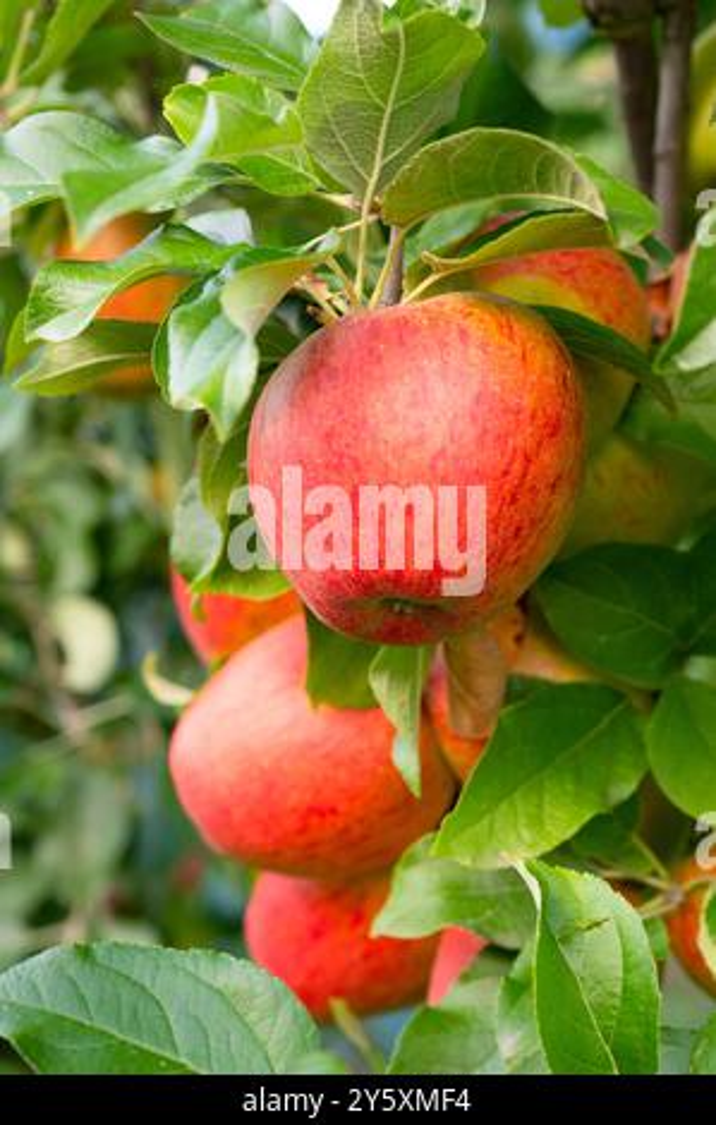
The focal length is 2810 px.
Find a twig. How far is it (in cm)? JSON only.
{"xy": [391, 271], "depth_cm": 64.0}
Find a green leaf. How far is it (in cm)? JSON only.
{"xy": [489, 178], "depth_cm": 61.6}
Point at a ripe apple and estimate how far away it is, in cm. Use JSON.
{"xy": [432, 444], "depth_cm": 59.8}
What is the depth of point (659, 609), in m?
0.730
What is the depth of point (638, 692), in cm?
74.1
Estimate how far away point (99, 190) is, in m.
0.549
